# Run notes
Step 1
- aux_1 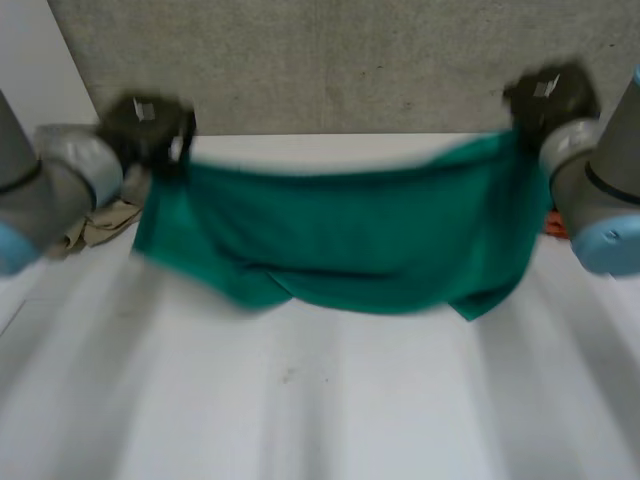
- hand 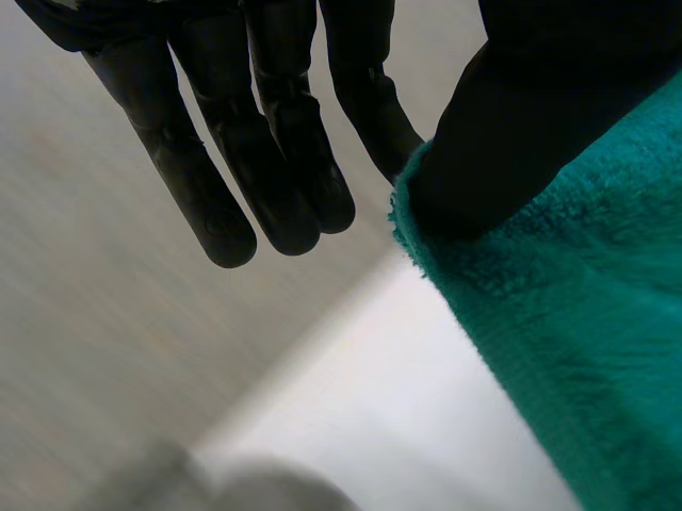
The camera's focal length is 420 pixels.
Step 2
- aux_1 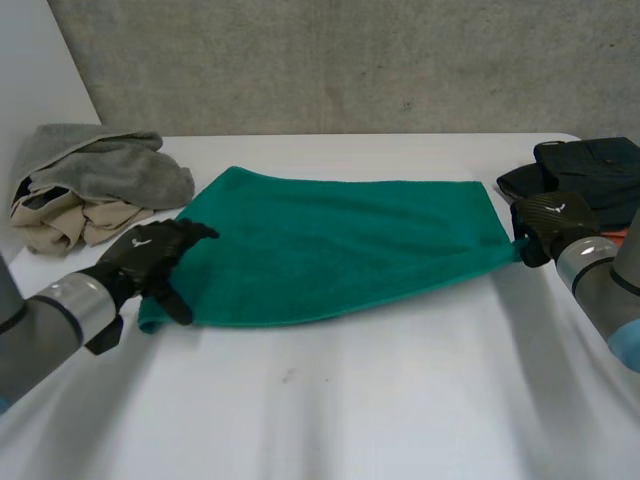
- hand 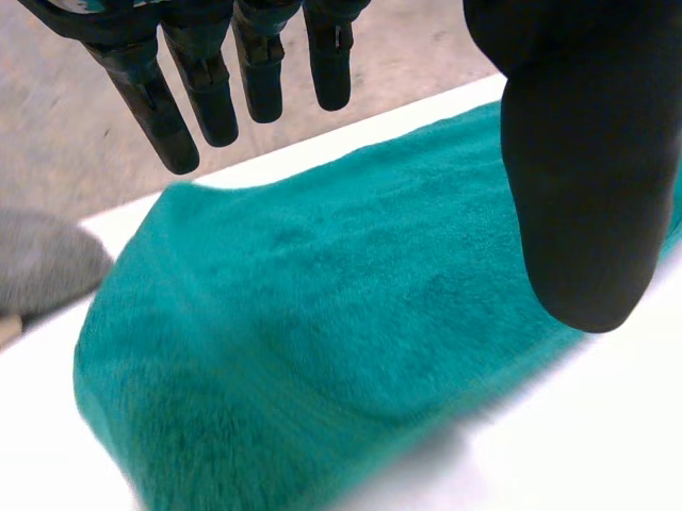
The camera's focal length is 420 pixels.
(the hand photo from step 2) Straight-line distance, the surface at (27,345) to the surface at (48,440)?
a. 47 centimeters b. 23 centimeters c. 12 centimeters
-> c
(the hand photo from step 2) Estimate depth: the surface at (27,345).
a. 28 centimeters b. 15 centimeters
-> a
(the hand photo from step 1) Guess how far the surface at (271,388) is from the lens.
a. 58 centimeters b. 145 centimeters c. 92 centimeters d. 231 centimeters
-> a
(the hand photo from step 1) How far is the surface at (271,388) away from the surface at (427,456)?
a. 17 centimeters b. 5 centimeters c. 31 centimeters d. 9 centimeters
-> c
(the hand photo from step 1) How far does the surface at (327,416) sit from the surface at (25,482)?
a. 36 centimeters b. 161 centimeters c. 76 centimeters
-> a
